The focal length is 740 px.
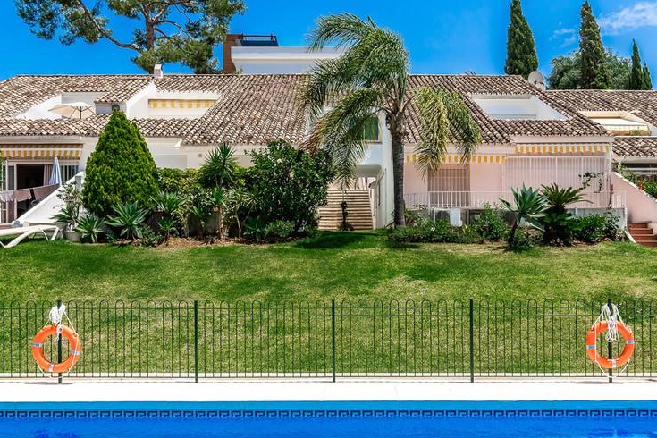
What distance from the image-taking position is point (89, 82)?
137 feet

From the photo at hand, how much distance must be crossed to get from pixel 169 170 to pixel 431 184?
9.93m

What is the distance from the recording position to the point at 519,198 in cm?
2382

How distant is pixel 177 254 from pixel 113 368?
24.6 ft

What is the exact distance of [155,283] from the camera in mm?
19428

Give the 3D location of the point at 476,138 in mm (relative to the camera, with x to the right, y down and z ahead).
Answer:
(4780, -2573, 24028)

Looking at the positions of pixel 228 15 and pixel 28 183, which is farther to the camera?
pixel 228 15

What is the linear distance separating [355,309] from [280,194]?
7.21 metres

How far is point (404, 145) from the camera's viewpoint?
2795 cm

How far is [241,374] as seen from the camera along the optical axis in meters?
14.4

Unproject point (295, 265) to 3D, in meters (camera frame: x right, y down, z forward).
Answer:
(-0.95, 1.35, 20.99)

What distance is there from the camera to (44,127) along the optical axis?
3054cm

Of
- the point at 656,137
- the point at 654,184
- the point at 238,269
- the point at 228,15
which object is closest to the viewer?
the point at 238,269

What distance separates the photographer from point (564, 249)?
904 inches

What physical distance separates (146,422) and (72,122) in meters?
22.4

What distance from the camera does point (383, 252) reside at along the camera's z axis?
2217cm

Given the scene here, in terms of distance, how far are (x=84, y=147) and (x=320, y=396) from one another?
2070cm

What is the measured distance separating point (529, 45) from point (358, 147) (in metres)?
34.8

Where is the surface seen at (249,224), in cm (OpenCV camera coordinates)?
(-256, 19, 2383)

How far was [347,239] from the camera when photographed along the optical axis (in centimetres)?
2390

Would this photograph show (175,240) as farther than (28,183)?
No

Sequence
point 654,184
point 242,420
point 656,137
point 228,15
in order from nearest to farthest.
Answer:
point 242,420
point 654,184
point 656,137
point 228,15

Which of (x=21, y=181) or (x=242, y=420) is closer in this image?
(x=242, y=420)
